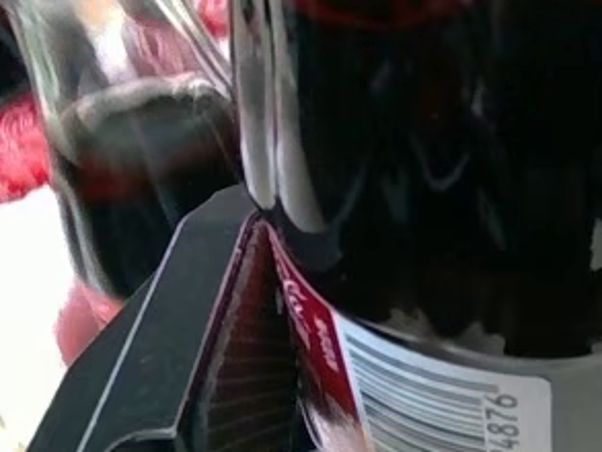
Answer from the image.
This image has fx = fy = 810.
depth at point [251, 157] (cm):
7
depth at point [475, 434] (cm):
6
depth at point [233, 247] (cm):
8
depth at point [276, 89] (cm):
6
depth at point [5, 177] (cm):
22
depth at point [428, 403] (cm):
6
